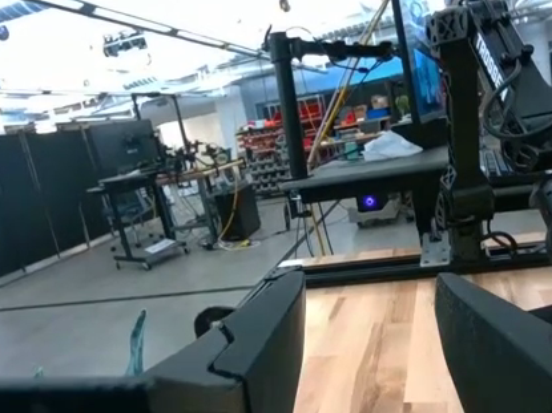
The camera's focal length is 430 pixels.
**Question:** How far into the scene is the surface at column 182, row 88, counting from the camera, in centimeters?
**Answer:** It's 530.3 cm away.

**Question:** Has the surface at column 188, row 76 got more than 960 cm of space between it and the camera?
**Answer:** nope

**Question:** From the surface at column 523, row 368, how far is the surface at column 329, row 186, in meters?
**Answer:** Close to 1.184 m.

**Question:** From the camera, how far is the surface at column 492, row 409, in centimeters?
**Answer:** Its depth is about 7.1 cm.

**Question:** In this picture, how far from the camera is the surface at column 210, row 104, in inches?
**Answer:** Depth: 203.8 in.

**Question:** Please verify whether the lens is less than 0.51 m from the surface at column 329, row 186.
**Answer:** nope

